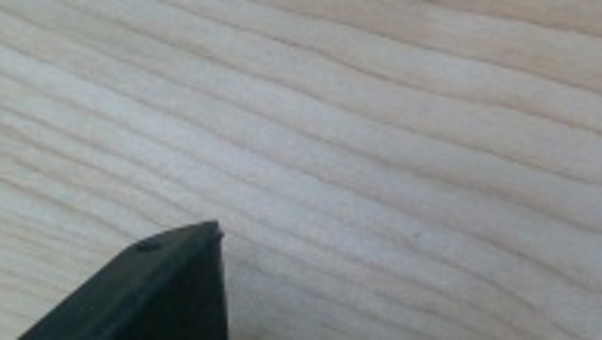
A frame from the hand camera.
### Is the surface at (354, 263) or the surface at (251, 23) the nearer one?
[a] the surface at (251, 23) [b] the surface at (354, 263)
[b]

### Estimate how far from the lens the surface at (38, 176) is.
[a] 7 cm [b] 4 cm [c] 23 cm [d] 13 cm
[d]

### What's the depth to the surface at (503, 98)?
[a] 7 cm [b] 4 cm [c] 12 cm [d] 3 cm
[c]

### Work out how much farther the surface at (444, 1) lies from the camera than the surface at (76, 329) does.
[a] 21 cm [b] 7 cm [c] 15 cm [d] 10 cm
[b]

